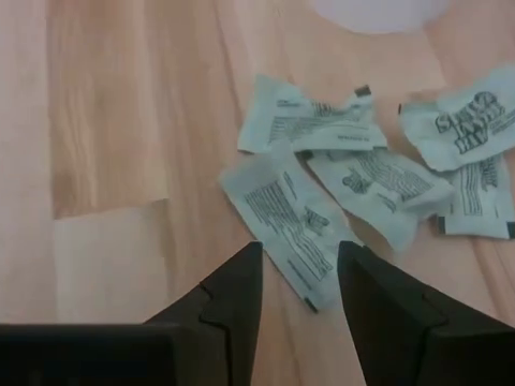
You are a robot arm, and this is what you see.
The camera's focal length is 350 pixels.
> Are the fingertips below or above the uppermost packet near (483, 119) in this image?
below
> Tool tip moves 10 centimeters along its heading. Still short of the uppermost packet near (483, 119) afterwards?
no
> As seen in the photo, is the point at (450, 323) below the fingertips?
yes
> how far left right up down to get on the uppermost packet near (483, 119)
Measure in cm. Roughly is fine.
8 centimeters right / 3 centimeters up
